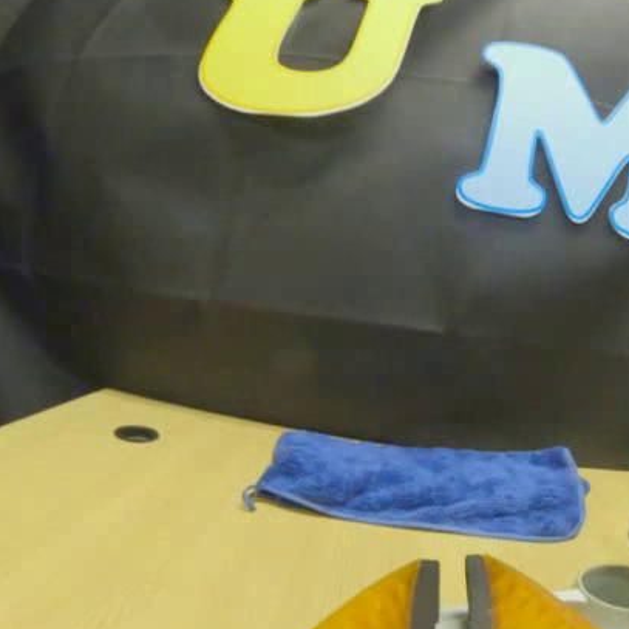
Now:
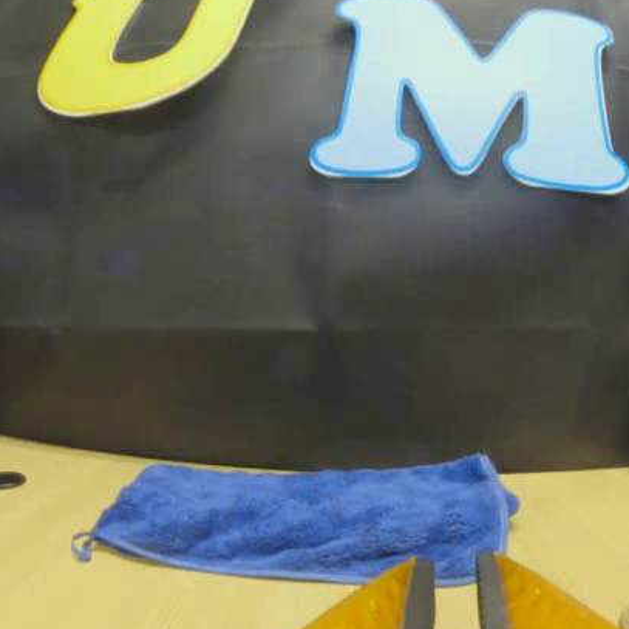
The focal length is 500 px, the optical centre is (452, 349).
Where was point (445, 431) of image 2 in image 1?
[525, 426]
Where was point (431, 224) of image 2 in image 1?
[547, 259]
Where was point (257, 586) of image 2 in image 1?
[405, 534]
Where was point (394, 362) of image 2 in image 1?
[500, 366]
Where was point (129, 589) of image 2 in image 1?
[299, 534]
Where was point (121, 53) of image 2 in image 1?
[285, 57]
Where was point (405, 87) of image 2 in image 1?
[538, 137]
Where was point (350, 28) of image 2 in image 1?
[493, 73]
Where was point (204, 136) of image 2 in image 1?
[362, 150]
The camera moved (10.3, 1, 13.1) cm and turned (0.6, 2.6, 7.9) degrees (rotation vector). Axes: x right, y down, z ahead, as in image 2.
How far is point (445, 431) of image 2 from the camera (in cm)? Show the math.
In image 1: (525, 426)
Lens distortion: too large to triangulate
Estimated depth ~ 57.3 cm
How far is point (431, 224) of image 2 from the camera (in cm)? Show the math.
In image 1: (547, 259)
Lens distortion: too large to triangulate
Estimated depth ~ 54.2 cm
